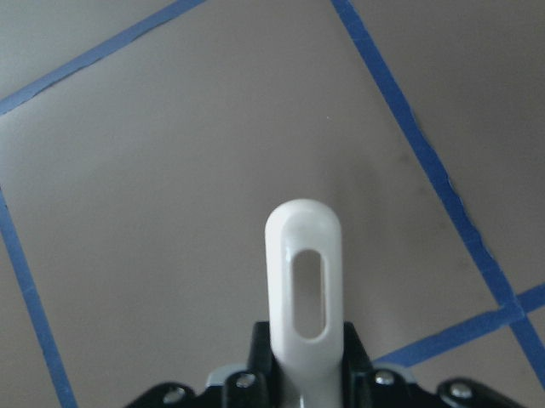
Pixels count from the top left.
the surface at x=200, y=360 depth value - 21.9 centimetres
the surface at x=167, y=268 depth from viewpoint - 22.8 centimetres
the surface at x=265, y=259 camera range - 22.0 centimetres
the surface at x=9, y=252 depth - 24.3 centimetres
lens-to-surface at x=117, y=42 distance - 25.0 centimetres
